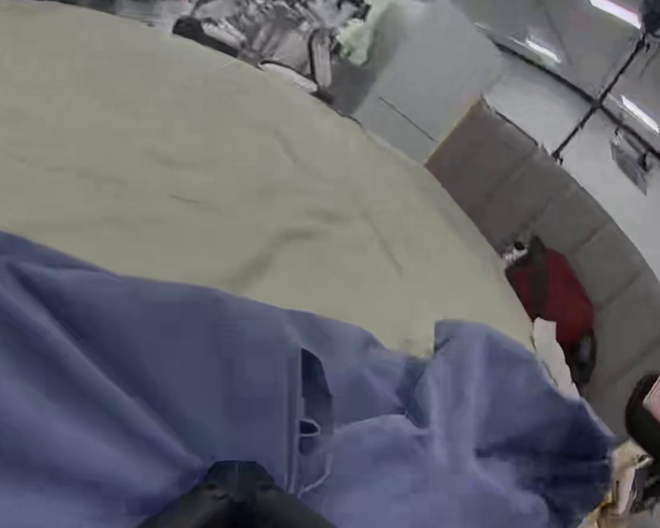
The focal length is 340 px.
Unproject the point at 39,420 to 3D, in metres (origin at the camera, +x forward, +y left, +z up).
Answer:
(0.068, 0.085, -0.045)

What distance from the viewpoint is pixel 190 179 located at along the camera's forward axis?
21.8cm

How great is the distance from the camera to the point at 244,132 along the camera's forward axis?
35.4cm

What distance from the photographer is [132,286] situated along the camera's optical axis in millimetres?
103

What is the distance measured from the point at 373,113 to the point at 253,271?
3.253 metres

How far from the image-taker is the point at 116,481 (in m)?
0.073

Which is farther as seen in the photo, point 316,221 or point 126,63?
point 126,63

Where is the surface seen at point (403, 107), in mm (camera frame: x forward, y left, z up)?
(3082, -752, 1475)

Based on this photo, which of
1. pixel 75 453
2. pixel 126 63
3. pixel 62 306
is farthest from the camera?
pixel 126 63

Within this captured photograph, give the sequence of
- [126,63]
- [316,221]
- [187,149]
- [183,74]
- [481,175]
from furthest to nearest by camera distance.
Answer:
[481,175]
[183,74]
[126,63]
[316,221]
[187,149]

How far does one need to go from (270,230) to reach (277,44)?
371.6cm

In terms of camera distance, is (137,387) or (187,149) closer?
(137,387)

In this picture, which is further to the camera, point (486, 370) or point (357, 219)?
point (357, 219)

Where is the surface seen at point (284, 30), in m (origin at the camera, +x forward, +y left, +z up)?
(3.047, 0.292, 2.419)

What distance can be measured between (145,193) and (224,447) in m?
0.152

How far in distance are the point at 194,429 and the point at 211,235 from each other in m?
0.121

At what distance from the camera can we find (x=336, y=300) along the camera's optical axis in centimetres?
22.3

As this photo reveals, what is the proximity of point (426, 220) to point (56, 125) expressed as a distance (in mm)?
549

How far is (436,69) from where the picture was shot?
112.78 inches

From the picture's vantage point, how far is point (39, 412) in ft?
0.228

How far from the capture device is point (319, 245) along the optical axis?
26.4 centimetres

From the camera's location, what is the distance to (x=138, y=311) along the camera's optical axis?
0.099m

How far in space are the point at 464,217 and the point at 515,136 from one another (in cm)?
35.5
